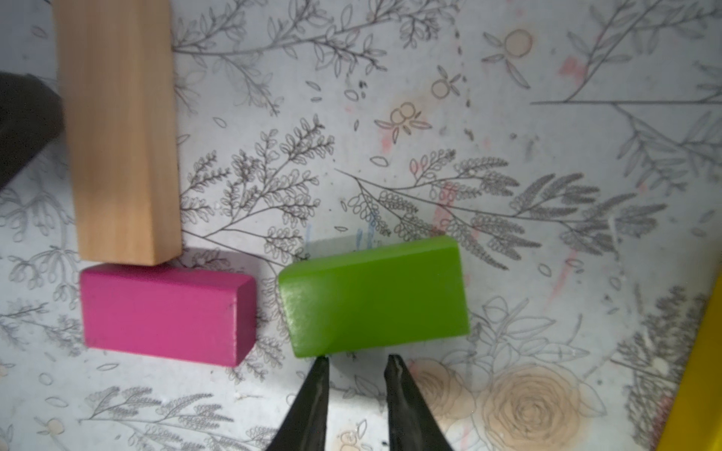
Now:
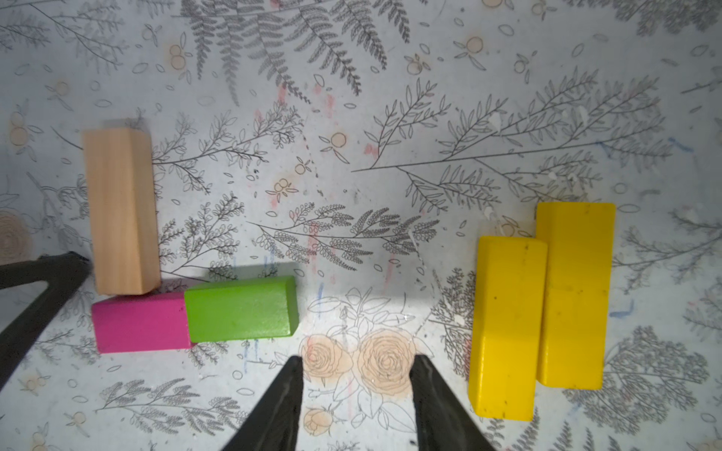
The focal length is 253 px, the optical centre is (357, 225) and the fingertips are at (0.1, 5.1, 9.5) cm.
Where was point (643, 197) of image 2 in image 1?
out of view
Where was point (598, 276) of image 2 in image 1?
out of view
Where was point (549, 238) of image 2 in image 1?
out of view
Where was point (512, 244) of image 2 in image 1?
out of view
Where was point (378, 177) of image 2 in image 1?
[576, 119]
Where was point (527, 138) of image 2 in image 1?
out of view
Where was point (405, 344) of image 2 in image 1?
[565, 390]
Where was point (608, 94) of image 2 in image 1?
out of view
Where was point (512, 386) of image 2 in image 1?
out of view
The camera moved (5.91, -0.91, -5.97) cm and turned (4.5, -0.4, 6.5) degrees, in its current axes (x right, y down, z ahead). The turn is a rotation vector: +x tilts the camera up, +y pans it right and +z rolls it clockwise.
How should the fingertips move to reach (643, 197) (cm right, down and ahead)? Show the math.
Same point in image 1: out of view, so can't triangulate
Estimated depth: about 13.7 cm
Right of the camera = (x - centre x) * depth / focal length = (643 - 357) * 13.7 / 253 = 15.5 cm
Down from the camera = (y - centre y) * depth / focal length = (197 - 225) * 13.7 / 253 = -1.5 cm
Offset = (right, down, depth) - fingertips = (15.5, -1.5, 13.7) - (0.1, 5.1, 9.5) = (15.4, -6.6, 4.2) cm
Would the fingertips close on that exact spot? no
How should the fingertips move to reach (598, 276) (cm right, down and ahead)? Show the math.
Same point in image 1: out of view, so can't triangulate
Estimated depth: about 12.7 cm
Right of the camera: about 12.2 cm
Down from the camera: about 2.4 cm
Offset = (right, down, depth) - fingertips = (12.2, 2.4, 12.7) - (0.1, 5.1, 9.5) = (12.1, -2.7, 3.2) cm
Would the fingertips close on that exact spot? no
